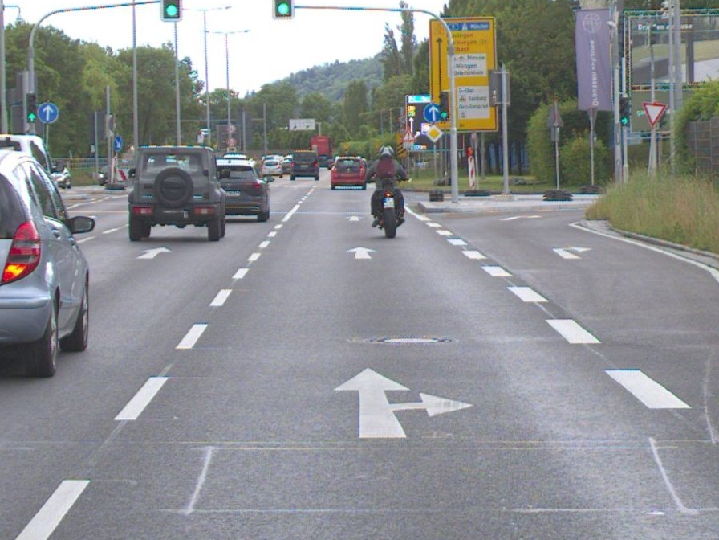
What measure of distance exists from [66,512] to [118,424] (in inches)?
156

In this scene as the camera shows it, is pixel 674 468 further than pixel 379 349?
No

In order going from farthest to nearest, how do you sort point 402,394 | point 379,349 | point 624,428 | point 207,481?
point 379,349 → point 402,394 → point 624,428 → point 207,481

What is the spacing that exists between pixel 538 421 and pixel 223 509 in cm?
417

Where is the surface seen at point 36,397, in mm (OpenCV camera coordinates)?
(-2045, 798, 17527)

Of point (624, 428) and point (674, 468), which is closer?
point (674, 468)

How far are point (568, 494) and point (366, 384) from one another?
5692mm

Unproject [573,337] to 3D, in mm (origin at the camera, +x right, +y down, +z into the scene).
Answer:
(1832, 578, 23499)

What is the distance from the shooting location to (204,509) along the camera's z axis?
12041 mm

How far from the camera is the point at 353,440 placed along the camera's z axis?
14.9 metres

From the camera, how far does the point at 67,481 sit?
42.9 ft

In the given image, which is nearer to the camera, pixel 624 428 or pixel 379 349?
pixel 624 428

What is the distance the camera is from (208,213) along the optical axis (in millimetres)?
48197

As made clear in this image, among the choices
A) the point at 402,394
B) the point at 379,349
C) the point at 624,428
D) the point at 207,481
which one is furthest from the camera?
the point at 379,349

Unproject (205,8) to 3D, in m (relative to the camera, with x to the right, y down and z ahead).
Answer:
(-4.46, -7.52, 79.71)

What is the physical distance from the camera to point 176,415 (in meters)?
16.2

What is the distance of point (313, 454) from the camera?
47.3 feet

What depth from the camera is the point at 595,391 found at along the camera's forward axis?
17.9 m

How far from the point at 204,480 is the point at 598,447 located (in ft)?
8.18

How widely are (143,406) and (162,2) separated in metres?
63.7

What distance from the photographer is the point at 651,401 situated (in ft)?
56.4

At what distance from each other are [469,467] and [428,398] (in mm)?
3765

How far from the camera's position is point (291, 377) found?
19303 millimetres
